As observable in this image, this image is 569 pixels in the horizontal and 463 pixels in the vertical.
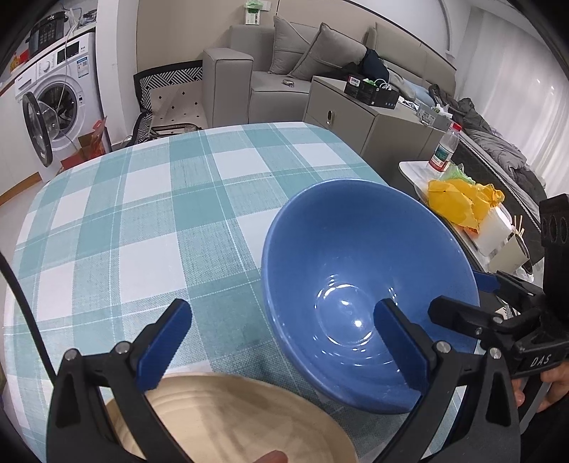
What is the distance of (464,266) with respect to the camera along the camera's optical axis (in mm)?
136

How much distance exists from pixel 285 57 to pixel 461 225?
1.436 metres

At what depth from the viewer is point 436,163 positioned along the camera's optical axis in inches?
23.60

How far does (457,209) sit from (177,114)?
1831 millimetres

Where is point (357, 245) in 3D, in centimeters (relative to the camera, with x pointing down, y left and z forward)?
(0.8, -6.9, 19.4)

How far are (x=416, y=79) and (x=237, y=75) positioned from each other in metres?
2.168

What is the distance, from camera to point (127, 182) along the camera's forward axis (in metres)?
0.268

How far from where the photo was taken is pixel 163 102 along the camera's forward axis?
1294 mm

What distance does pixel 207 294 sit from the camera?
196mm

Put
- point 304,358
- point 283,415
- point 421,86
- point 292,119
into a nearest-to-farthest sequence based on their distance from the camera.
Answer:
1. point 304,358
2. point 283,415
3. point 292,119
4. point 421,86

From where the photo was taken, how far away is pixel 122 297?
0.172m

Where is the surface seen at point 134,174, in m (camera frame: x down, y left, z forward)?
(-0.100, 0.239, 0.281)

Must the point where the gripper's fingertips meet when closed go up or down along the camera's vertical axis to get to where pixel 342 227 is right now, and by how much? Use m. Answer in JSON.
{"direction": "up", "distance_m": 0.043}

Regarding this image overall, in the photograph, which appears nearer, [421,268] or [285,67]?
[421,268]

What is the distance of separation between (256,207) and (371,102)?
0.581 meters

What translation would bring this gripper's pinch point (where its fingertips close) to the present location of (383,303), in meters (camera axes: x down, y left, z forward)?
(-0.001, -0.052, -0.031)

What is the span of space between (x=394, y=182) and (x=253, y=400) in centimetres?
72.0

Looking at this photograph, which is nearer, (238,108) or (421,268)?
(421,268)

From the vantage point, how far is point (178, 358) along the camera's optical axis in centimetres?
15.3

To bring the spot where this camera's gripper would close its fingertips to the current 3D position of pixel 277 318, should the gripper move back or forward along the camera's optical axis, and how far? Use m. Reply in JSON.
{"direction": "back", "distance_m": 0.035}

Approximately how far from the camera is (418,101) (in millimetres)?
1243

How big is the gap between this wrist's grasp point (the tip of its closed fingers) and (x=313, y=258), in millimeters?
56

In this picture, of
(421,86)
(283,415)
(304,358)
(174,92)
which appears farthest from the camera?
(421,86)

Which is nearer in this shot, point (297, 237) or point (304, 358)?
point (304, 358)

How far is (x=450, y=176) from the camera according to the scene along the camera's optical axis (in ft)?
1.904

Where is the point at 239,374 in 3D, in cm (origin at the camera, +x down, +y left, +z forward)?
(11.6, 3.7, 15.5)

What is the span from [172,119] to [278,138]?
4.674ft
